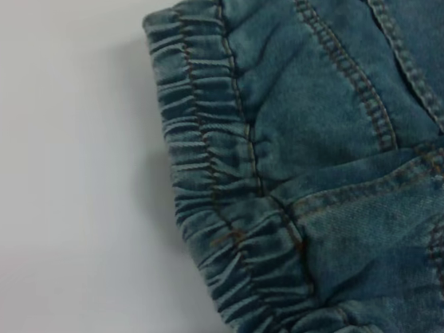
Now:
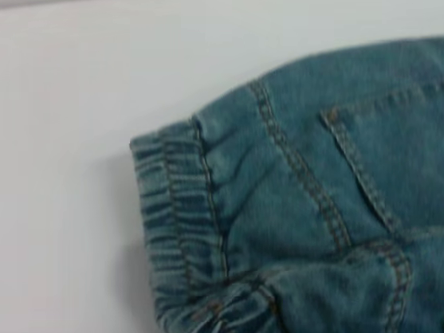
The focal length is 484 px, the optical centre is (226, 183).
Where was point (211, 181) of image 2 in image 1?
[235, 65]
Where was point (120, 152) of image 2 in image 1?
[133, 38]
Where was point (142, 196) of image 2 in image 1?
[159, 83]
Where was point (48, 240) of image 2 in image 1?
[64, 133]
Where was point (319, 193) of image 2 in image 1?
[354, 72]
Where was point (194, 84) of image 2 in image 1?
out of view
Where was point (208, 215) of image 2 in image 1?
[232, 103]
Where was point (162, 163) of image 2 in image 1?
[180, 46]
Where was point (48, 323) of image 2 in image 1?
[71, 215]
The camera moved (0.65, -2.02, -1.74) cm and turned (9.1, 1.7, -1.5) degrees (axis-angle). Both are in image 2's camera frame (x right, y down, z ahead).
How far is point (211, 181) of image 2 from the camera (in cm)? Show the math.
In image 1: (235, 65)
Lens distortion: small
Corrected for the turn = (235, 65) rotated by (-9.1, -1.7, 1.5) degrees = (223, 144)
Parallax in y = 144 - 181 = -37 px
Pixels from centre = 144 - 183 = -39 px
Depth = (focal length * move down - pixels from centre * move ahead) / parallax = (484 * (-2.02) - (-39) * (-1.74)) / (-37) = (-977.68 - 67.86) / (-37) = -1045.54 / (-37) = 28.3 cm
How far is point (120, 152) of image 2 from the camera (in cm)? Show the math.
In image 1: (133, 38)
Lens distortion: small
Corrected for the turn = (133, 38) rotated by (-9.1, -1.7, 1.5) degrees = (124, 116)
Parallax in y = 116 - 152 = -36 px
Pixels from centre = 116 - 183 = -67 px
Depth = (focal length * move down - pixels from centre * move ahead) / parallax = (484 * (-2.02) - (-67) * (-1.74)) / (-36) = (-977.68 - 116.58) / (-36) = -1094.26 / (-36) = 30.4 cm
